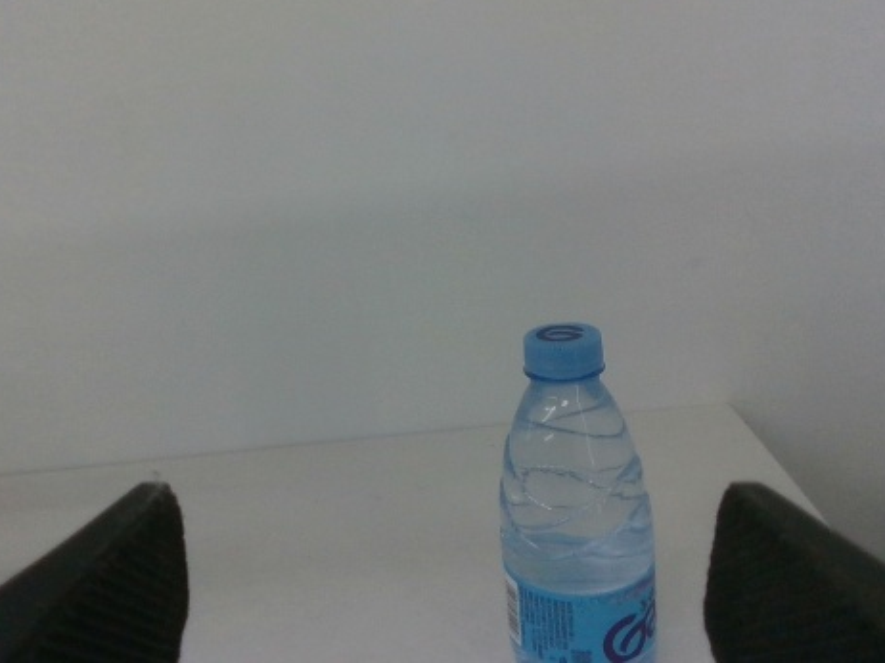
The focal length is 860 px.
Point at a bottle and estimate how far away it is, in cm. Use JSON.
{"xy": [575, 499], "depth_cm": 35.0}
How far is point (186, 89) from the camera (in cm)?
58.8
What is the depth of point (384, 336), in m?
0.65
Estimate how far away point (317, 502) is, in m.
0.58
